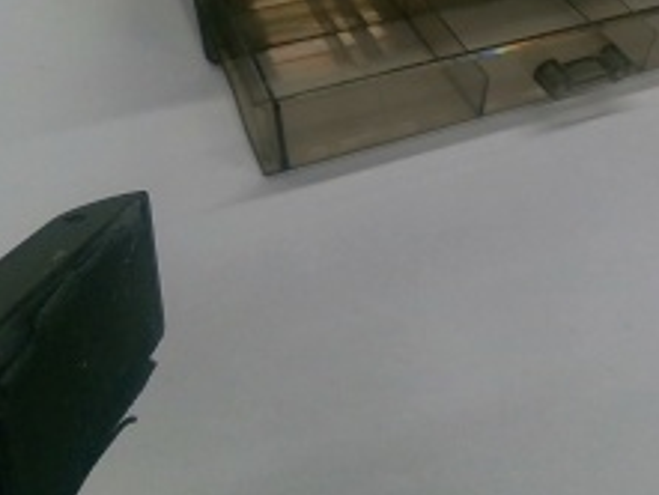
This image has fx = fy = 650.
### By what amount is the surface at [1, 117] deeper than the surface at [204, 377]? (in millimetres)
71 mm

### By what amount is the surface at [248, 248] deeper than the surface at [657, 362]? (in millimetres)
33 mm

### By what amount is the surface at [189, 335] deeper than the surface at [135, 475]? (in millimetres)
23 mm

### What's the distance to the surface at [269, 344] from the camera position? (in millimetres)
173 mm

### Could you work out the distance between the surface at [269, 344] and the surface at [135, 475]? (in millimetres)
43 mm

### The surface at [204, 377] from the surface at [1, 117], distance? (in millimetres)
136 mm

